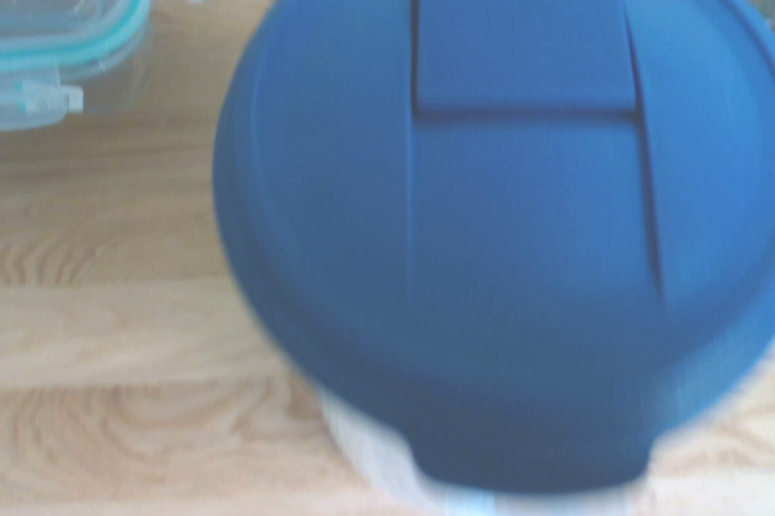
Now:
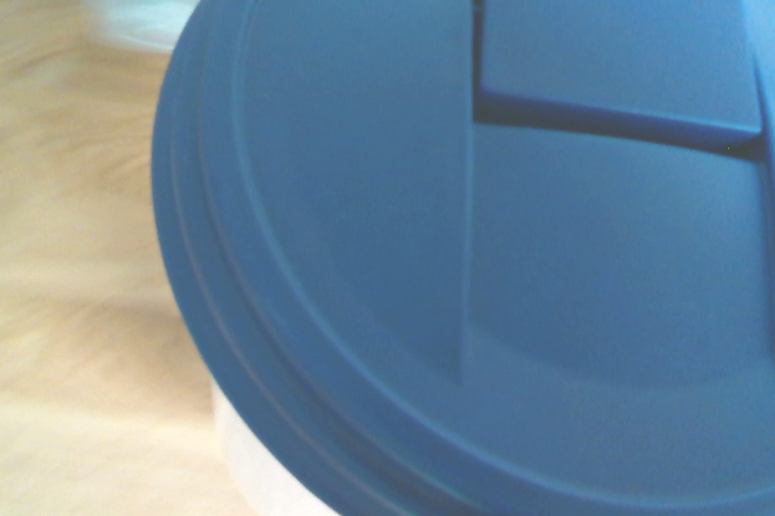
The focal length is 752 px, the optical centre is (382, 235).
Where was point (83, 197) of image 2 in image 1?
[5, 291]
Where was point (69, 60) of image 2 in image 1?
out of view
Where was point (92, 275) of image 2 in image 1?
[21, 368]
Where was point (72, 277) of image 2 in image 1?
[1, 374]
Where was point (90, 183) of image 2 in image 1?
[9, 276]
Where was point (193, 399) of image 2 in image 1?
[141, 477]
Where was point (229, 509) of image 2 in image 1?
out of view
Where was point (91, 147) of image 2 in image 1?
[7, 240]
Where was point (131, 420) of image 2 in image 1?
[78, 512]
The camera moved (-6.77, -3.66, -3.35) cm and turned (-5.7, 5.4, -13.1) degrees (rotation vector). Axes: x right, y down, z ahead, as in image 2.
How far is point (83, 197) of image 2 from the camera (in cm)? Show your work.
Match in image 1: (5, 291)
Lens distortion: small
Corrected for the turn = (5, 291) rotated by (5.7, -5.4, 13.1) degrees = (-84, 117)
Shift in x = -84 - 83 = -167 px
Pixels from centre = -84 - 382 = -466 px
Depth = (focal length * move right - pixels from centre * move ahead) / shift = (752 * (-6.77) - (-466) * (-3.35)) / (-167) = (-5091.04 - 1561.1) / (-167) = -6652.14 / (-167) = 39.8 cm
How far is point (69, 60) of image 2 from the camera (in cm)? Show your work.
Match in image 1: out of view, so can't triangulate
Depth by eye: about 41.8 cm
